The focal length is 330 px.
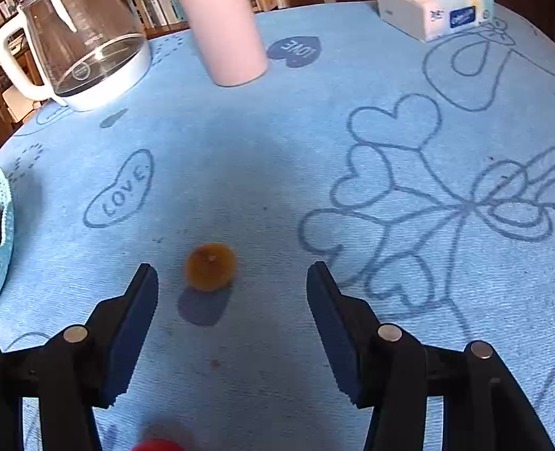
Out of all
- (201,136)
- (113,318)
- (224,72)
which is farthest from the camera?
(224,72)

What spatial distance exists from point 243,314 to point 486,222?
0.477ft

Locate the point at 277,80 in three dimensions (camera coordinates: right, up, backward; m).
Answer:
(0.003, 0.135, -0.287)

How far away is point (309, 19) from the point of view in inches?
14.38

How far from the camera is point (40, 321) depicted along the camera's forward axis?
0.179 meters

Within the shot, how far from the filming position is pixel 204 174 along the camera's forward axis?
233 mm

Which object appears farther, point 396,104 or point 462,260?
point 396,104

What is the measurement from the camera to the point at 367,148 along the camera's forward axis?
214 millimetres

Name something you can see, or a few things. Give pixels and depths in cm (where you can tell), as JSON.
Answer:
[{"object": "tissue box", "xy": [433, 4], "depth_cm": 25.2}, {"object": "glass kettle", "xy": [80, 41]}, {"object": "pink flask", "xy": [216, 4], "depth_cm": 23.4}, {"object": "small golden fruit", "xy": [210, 267], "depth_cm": 16.5}]

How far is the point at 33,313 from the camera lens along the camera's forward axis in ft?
0.602

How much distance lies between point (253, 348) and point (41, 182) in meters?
0.276

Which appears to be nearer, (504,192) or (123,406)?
(123,406)

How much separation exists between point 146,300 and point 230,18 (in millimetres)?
256

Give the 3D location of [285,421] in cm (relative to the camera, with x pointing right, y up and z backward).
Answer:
(0.6, -8.9, -12.9)

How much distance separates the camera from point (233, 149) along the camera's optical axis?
0.242m

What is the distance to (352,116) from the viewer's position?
0.235 meters

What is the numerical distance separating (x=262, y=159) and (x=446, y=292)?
15.0 centimetres

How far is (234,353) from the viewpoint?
0.154m
